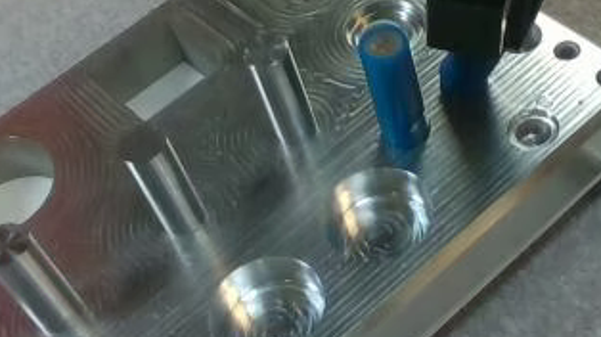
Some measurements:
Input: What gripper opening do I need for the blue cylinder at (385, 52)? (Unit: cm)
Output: 1.6 cm
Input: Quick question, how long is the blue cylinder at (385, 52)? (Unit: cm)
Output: 4.7 cm
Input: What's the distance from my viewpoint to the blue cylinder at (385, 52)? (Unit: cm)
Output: 38.5 cm
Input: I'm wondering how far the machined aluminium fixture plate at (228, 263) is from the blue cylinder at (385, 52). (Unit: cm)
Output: 9.0 cm
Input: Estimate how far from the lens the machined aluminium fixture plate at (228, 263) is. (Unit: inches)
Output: 15.8 in
